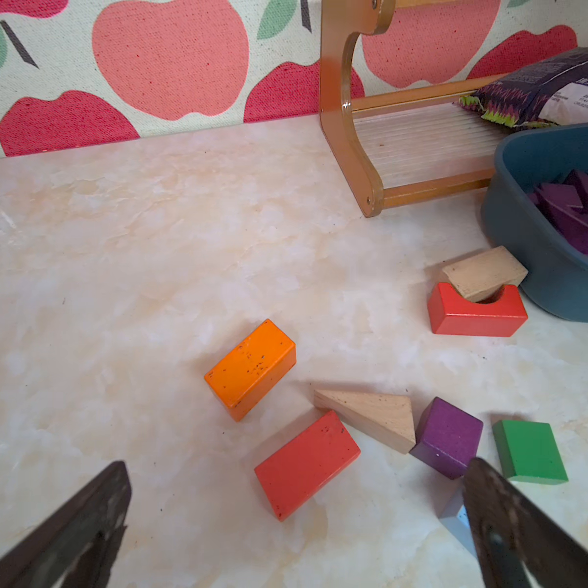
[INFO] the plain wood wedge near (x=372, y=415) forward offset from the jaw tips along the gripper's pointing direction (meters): 0.082
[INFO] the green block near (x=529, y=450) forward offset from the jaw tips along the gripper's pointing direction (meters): 0.072
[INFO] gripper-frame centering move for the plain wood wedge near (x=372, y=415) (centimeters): 4.9 right; 6.6 down
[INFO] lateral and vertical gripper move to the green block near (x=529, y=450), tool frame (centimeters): 14.2 right; 8.2 down
